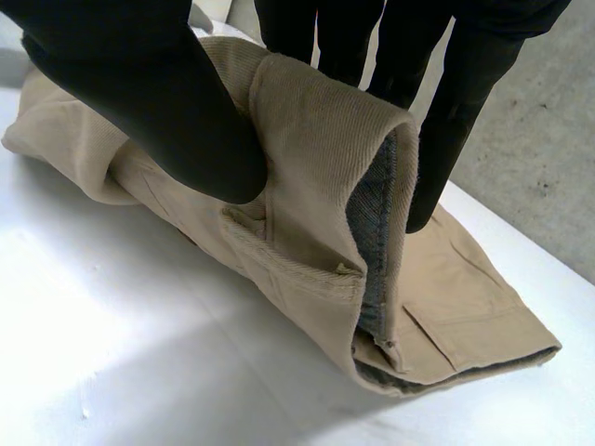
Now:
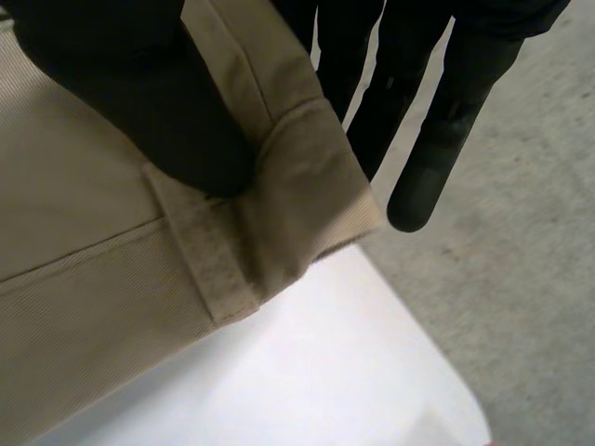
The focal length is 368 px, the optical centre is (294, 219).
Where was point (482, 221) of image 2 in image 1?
out of view
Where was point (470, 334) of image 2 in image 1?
out of view
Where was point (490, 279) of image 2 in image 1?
out of view
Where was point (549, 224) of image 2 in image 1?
out of view
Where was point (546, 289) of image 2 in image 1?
out of view
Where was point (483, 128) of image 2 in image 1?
out of view
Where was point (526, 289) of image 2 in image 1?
out of view
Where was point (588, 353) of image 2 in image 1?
out of view
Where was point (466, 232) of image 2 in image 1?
out of view
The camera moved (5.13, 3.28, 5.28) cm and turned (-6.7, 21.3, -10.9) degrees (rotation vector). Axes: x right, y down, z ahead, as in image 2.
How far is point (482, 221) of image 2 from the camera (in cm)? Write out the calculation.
Same point in image 1: out of view, so can't triangulate
Estimated depth ≈ 55.3 cm
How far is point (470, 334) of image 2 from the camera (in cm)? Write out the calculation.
Same point in image 1: out of view, so can't triangulate
Estimated depth ≈ 59.2 cm
